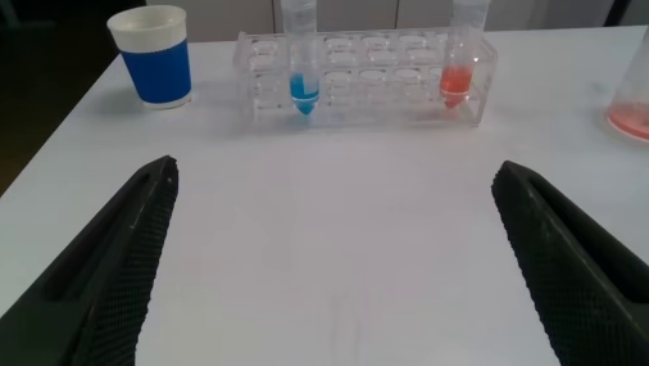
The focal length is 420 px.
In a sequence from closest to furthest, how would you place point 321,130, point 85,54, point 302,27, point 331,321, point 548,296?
point 548,296 → point 331,321 → point 302,27 → point 321,130 → point 85,54

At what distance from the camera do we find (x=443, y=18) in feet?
4.109

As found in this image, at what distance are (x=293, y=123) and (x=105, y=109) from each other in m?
0.220

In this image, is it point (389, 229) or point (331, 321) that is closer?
point (331, 321)

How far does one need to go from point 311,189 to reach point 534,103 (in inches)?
10.87

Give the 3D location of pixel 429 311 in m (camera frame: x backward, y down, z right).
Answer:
(-0.266, 0.081, 0.066)

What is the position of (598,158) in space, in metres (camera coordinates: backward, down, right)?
(-0.388, -0.022, 0.245)

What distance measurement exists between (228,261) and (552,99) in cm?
38.8

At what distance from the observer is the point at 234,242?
30.8 centimetres

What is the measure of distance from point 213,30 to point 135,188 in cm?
125.3

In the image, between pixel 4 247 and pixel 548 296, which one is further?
pixel 4 247

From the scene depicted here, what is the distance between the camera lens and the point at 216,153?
39.3 cm

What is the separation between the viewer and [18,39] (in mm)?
2565

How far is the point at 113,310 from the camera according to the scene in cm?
7.5

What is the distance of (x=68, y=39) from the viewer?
2.550 meters

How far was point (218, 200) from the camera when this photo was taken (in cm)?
34.2

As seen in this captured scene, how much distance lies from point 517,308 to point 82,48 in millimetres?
2840

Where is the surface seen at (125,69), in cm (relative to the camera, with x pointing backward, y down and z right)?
(-52.7, -14.8, -26.2)

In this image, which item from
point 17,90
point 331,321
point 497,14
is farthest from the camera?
point 17,90

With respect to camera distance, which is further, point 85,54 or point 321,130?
point 85,54

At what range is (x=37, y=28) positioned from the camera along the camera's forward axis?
2.687m

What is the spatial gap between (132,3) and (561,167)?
10.569 ft

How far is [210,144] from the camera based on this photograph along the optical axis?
0.404 m
